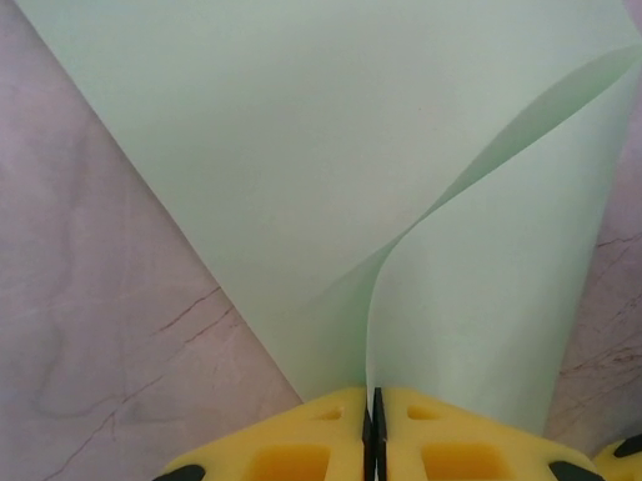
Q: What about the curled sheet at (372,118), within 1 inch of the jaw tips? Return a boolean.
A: false
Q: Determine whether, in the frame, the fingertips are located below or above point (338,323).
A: below
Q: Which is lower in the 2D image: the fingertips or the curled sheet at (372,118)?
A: the fingertips
